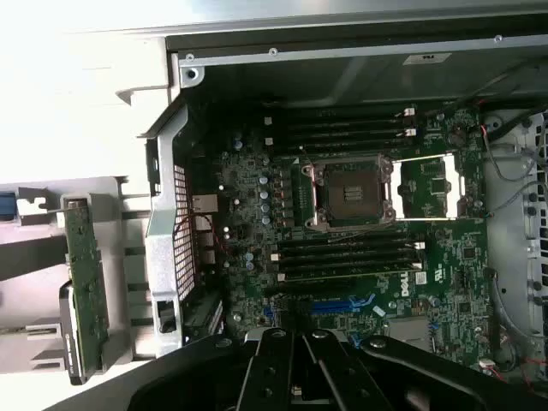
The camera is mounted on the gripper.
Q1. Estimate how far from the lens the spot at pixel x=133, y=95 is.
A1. Somewhere near 204 millimetres.

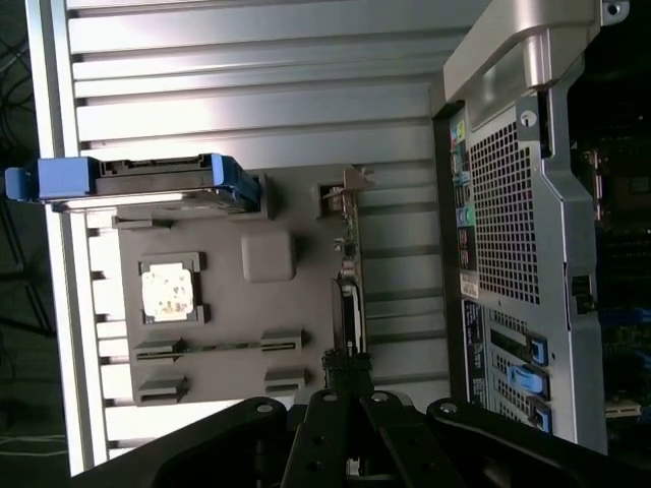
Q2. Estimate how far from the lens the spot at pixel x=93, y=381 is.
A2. Somewhere near 369 millimetres.

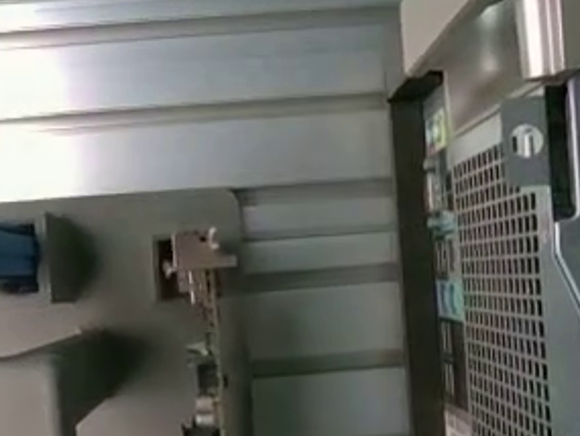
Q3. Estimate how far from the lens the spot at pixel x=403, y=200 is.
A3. Somewhere near 357 millimetres.

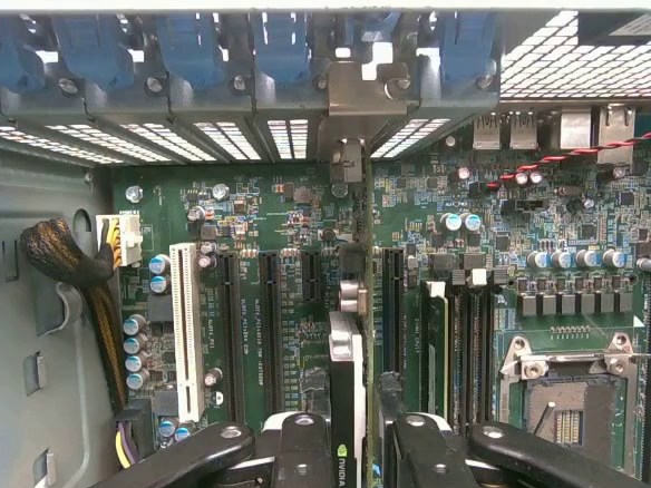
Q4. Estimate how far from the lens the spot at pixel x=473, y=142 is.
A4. Somewhere near 207 millimetres.

